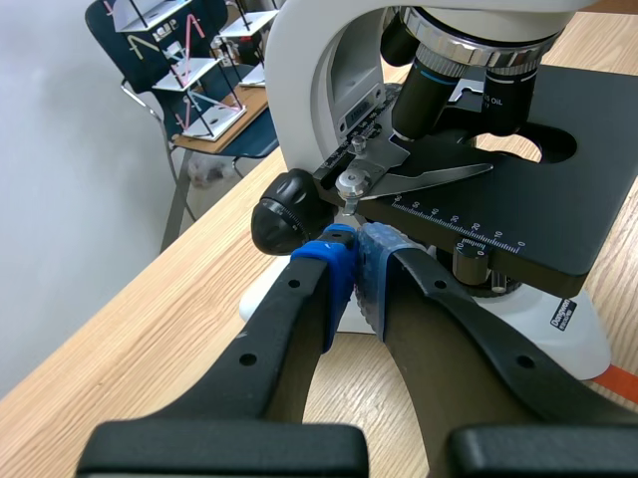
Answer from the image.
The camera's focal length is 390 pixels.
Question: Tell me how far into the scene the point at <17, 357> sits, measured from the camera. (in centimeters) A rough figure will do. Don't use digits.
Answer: One hundred two centimetres

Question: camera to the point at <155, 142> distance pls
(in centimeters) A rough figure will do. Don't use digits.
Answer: One hundred forty-six centimetres

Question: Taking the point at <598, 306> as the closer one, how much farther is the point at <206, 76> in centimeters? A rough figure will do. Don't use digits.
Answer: Ninety-six centimetres

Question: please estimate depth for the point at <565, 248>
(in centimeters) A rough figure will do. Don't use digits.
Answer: Fifteen centimetres

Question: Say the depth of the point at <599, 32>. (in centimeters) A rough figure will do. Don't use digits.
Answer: Fifty-five centimetres

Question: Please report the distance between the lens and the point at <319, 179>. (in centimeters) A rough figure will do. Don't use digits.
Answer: Twenty-one centimetres

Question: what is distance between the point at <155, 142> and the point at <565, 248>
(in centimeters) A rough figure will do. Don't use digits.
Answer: One hundred fifty-four centimetres

